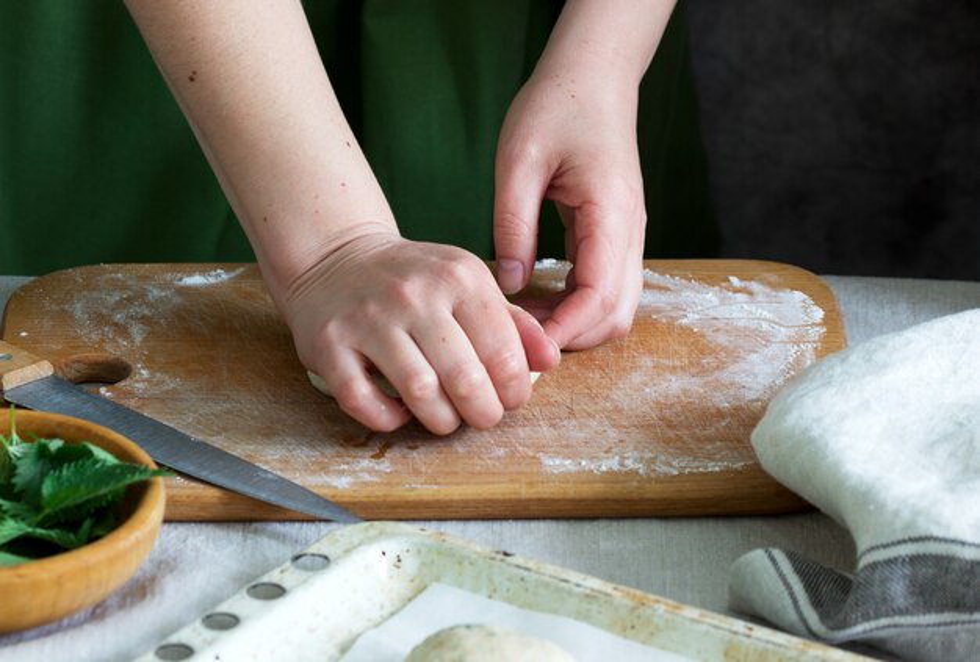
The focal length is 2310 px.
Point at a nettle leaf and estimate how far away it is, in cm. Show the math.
Pixel: (88, 484)
Opposite edges: (41, 496), (163, 471)
Size in the image = √((163 - 41)² + (496 - 471)²) = 125 px
Actual size ≈ 4.6 cm
Distance from the camera = focal length × actual size / size in the image = 2310 × 4.6 / 125 = 85.0 cm
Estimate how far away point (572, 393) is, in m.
1.053
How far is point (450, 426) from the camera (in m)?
0.995
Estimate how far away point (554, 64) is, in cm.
116.1
